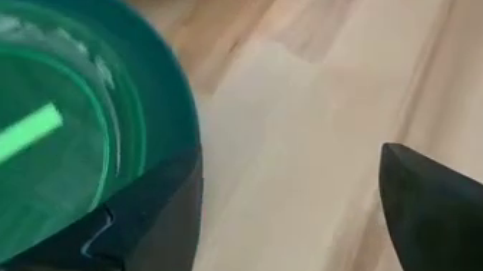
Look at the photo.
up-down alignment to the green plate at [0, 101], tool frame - down by 28 millimeters
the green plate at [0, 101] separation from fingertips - 177 millimeters
